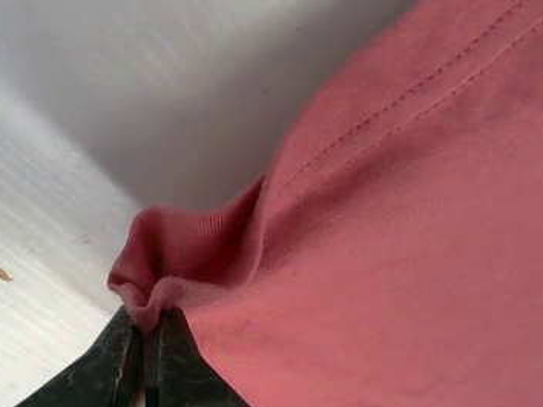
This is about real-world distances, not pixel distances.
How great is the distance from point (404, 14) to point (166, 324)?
0.280 feet

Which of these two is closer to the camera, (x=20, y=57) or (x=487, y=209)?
(x=20, y=57)

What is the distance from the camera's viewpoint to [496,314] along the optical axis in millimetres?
237

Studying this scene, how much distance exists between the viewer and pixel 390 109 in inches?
6.40

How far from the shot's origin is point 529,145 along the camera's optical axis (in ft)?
0.600

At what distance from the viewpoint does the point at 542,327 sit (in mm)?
250

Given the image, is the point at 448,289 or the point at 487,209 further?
the point at 448,289

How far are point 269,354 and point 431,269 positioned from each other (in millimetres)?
63

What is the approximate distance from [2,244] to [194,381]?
3.94 inches

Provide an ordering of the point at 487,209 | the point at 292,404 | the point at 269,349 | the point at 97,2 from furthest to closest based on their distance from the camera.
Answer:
1. the point at 292,404
2. the point at 269,349
3. the point at 487,209
4. the point at 97,2

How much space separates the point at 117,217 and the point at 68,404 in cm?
9.1

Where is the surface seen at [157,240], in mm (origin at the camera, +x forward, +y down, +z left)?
(154, 10, 30)

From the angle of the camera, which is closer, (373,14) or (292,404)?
(373,14)

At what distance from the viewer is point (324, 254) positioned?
0.624ft

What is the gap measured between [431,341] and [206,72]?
14.8cm

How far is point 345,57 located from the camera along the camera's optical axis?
5.74 inches

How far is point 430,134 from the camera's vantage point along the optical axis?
0.171 m

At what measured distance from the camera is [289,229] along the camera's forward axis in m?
0.179

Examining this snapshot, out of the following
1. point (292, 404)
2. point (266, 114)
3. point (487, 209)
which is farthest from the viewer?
point (292, 404)

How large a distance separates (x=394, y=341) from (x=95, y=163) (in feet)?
0.447

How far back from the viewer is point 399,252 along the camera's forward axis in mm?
200

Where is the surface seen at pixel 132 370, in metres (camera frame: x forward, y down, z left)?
(0.096, 0.028, 0.023)

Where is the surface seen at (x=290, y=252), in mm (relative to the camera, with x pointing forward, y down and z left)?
(185, 15, -5)
